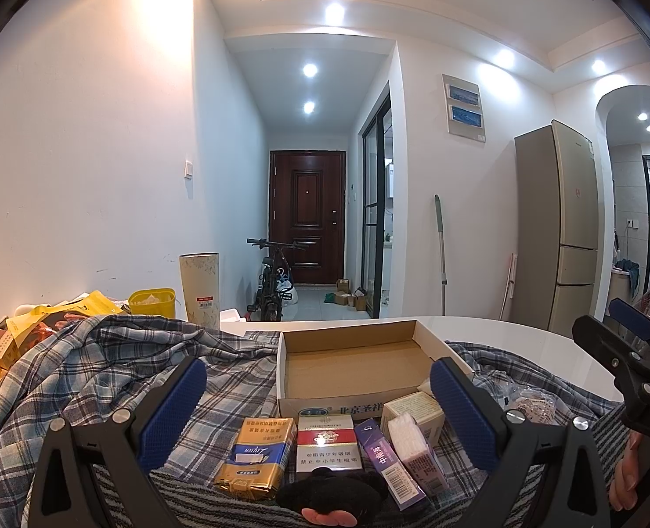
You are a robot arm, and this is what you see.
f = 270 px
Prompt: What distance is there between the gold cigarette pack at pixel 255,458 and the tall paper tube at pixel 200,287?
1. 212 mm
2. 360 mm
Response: 2

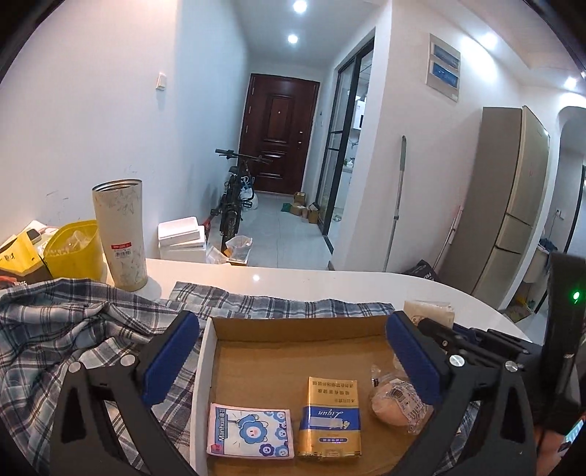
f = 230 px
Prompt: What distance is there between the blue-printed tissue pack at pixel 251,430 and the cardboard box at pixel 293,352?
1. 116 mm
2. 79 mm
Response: 1

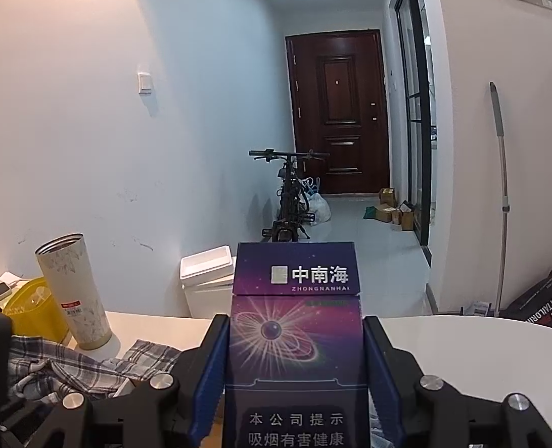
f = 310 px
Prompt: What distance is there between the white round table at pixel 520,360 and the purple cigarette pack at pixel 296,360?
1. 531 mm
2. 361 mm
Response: 2

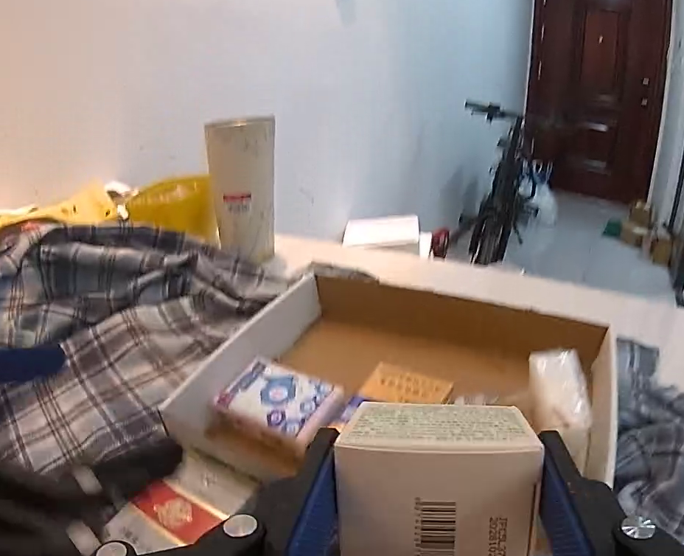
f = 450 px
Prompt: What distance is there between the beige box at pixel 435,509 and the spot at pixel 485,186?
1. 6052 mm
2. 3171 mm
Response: 2

